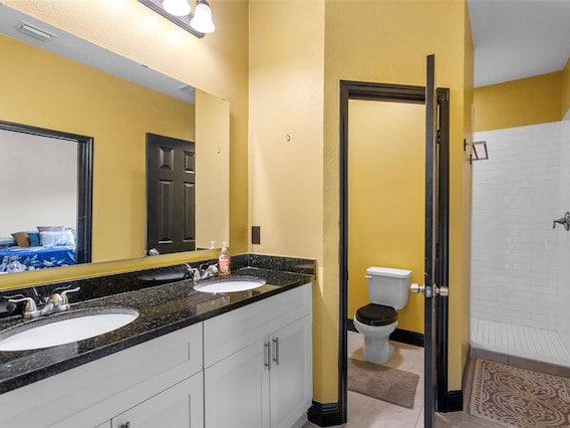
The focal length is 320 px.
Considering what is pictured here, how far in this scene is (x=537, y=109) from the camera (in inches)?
126

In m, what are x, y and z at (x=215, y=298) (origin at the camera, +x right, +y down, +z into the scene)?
(-0.31, 0.37, 1.39)

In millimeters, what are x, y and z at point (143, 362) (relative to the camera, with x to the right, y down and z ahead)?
(-446, 465, 985)

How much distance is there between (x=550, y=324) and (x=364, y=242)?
1915 millimetres

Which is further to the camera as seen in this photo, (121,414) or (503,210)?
(503,210)

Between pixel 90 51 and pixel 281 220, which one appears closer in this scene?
pixel 90 51

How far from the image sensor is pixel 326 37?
1.86m

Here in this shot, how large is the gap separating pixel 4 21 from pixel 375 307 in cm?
288

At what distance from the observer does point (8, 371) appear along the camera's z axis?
729 mm

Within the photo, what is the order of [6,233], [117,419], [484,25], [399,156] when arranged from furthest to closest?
[399,156]
[484,25]
[6,233]
[117,419]

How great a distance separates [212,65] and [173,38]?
279 millimetres

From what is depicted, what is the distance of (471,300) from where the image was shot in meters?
3.30

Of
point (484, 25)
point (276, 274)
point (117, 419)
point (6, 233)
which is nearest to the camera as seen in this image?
point (117, 419)

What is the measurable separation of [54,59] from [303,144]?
126 cm

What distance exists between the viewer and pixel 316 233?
190 cm

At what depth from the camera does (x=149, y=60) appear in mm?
1582

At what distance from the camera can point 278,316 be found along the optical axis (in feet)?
5.29

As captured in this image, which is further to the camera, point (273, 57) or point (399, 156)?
point (399, 156)

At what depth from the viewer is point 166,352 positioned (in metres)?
1.06

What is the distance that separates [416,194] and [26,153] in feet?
9.39

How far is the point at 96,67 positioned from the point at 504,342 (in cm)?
365

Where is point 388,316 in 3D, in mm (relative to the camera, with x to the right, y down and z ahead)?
(833, 828, 2566)

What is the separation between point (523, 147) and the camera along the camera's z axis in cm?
321
